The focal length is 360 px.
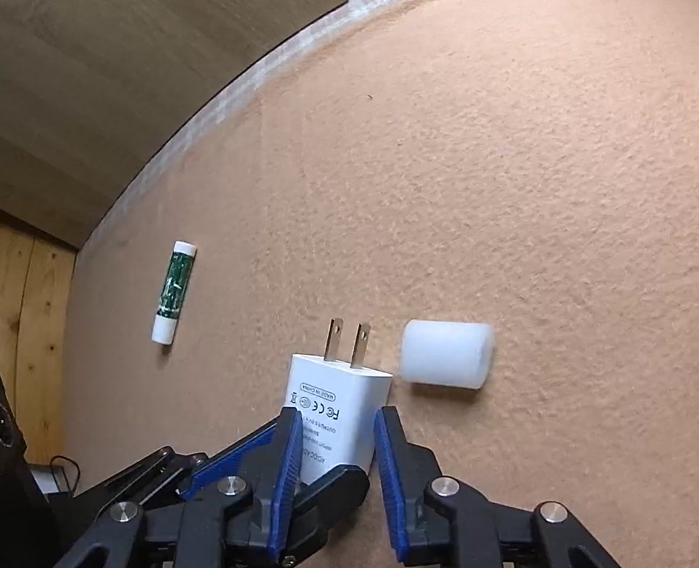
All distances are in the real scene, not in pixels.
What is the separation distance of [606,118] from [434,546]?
155mm

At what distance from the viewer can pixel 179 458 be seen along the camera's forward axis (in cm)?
13.2

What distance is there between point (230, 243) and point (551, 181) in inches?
6.96

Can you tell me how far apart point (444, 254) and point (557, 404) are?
0.07 meters

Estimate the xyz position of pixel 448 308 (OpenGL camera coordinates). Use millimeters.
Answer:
(36, -8, -127)

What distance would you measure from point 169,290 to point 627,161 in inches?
10.21

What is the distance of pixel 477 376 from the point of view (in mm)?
106

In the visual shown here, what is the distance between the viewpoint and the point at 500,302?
11.7 cm

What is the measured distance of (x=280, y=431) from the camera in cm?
10.3

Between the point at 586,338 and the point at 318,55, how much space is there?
0.23 metres

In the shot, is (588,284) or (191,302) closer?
(588,284)

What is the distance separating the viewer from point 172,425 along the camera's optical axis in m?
0.21

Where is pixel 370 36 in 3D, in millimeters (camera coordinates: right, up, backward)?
(15, 160, -191)

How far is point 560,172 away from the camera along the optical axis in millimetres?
113

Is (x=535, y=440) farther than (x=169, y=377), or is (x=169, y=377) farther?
(x=169, y=377)

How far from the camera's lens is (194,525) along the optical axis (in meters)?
0.06

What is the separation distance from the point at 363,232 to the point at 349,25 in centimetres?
17.3

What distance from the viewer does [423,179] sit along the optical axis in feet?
0.48

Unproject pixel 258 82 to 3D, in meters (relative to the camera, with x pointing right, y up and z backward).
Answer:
(-0.072, 0.168, -0.257)

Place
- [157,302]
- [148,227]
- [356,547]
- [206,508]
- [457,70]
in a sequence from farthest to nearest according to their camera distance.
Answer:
[148,227]
[157,302]
[457,70]
[356,547]
[206,508]

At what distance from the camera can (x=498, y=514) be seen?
6.8 centimetres

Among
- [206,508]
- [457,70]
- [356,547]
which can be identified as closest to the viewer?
[206,508]

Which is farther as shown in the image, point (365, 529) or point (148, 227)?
point (148, 227)
